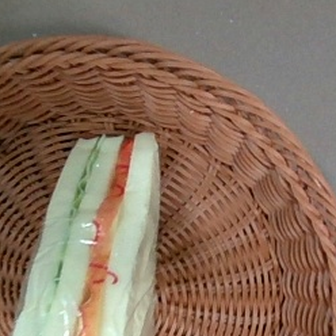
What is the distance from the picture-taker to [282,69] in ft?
1.010

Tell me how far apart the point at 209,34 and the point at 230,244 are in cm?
12.2

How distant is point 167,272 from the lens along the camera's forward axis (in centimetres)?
30.9

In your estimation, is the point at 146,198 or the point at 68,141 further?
the point at 68,141

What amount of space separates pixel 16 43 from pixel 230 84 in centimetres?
10.5

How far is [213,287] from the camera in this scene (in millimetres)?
306

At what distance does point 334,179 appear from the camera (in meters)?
0.309

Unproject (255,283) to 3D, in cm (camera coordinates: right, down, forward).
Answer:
(5.2, 6.9, 30.6)

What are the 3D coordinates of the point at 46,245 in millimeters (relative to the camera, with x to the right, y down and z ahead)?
(-55, 36, 246)

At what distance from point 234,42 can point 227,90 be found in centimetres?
6.5

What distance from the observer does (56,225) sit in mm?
253

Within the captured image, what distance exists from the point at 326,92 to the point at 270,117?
2.76 inches

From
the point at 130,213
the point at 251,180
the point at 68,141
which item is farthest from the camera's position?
the point at 68,141

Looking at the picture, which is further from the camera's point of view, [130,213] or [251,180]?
[251,180]

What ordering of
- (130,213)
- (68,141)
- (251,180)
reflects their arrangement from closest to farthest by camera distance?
(130,213) → (251,180) → (68,141)

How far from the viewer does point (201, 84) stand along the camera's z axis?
0.258 metres

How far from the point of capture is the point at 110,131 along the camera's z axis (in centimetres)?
31.1

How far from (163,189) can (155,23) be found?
3.79 inches

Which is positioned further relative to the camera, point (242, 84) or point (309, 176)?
point (242, 84)

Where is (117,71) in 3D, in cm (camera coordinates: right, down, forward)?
(-2.4, -4.7, 26.8)

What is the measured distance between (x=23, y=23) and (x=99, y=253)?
161 millimetres

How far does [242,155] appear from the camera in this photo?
28.0 centimetres

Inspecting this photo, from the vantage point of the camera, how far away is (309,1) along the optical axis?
0.304 meters
